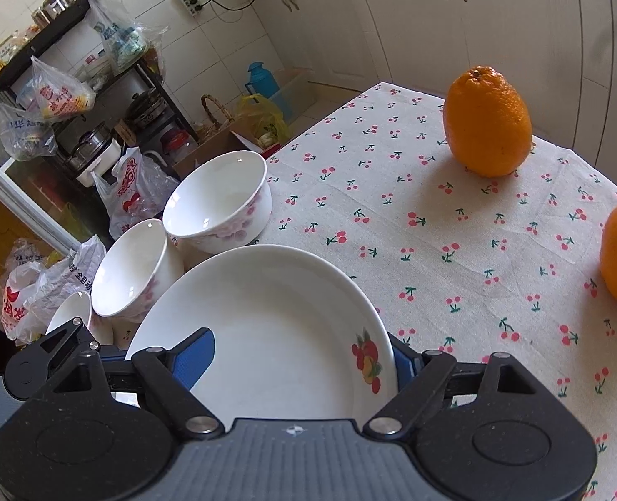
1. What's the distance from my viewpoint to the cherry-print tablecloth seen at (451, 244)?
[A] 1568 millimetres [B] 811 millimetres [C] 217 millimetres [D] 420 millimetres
[C]
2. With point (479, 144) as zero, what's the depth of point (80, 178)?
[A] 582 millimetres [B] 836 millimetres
[B]
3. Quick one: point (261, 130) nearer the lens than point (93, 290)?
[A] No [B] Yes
[A]
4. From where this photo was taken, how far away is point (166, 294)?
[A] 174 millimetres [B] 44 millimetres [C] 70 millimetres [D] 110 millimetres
[A]
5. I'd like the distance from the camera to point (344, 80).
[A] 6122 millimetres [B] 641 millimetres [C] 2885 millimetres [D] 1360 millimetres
[D]
